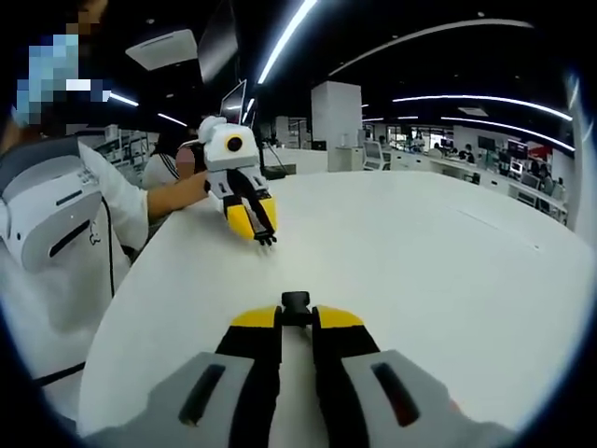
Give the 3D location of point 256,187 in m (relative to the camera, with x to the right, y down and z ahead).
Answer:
(-0.062, -0.053, 0.285)

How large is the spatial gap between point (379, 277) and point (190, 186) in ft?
1.253

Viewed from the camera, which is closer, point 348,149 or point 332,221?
point 332,221

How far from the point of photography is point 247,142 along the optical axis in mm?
281

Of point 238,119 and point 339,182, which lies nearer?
point 339,182

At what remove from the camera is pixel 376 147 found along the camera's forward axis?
3.112 metres

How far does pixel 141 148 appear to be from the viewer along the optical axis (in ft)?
13.113

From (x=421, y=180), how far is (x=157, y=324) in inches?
32.52

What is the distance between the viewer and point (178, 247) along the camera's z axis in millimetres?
241

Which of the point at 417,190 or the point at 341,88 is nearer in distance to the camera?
the point at 417,190

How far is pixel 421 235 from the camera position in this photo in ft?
0.797

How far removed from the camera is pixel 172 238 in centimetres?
26.9

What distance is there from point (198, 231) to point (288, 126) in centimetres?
586.1

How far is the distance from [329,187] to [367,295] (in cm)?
40.1

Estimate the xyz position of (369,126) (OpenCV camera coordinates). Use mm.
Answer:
(2355, -3163, 5591)

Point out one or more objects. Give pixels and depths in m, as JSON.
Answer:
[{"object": "white table", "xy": [420, 252], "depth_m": 0.204}, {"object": "sleeve", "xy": [129, 207], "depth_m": 0.299}]

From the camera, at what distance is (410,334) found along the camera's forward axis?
4.25 inches

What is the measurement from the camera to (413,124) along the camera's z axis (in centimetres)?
459.1
